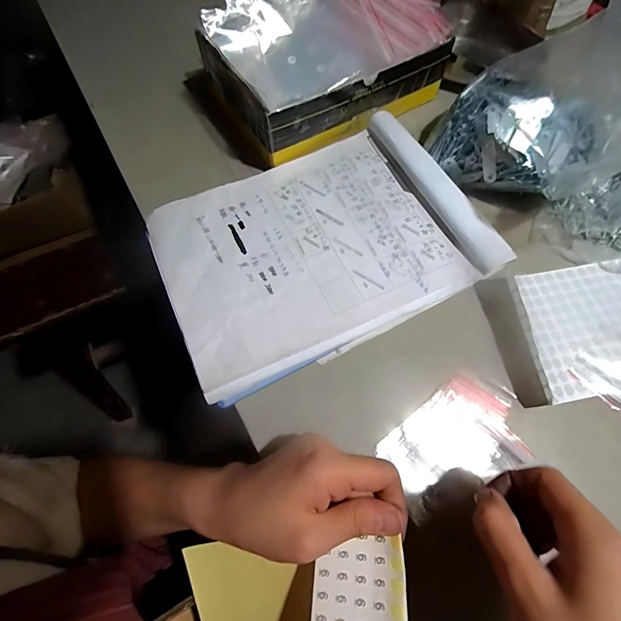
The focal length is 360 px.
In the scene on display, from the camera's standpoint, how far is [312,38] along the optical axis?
1.410 feet

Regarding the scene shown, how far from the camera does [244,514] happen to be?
228 millimetres

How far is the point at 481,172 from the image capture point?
0.380m

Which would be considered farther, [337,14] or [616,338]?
[337,14]

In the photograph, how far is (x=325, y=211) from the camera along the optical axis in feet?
1.249

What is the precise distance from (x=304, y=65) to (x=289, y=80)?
27 millimetres

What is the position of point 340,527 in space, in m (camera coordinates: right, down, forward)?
(0.019, 0.132, 0.217)

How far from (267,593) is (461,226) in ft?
1.197

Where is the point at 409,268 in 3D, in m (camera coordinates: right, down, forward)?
(0.097, -0.041, 0.350)

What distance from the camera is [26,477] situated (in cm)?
26.7

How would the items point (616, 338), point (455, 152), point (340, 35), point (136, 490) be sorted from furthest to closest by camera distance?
point (340, 35) → point (455, 152) → point (616, 338) → point (136, 490)

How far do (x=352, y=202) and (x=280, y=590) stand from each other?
0.357 m

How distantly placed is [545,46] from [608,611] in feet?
1.492

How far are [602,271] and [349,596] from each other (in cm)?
37.8

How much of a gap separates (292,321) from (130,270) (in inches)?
19.33

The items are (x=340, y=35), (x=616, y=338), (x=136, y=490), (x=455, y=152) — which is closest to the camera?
(x=136, y=490)

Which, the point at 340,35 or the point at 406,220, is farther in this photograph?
the point at 340,35

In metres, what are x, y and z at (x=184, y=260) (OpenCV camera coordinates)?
(-0.127, -0.051, 0.358)

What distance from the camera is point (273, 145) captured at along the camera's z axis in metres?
0.381

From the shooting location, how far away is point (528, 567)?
0.185 meters

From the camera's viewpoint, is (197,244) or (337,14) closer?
(197,244)

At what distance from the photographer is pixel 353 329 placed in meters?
0.328

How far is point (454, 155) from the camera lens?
15.04 inches
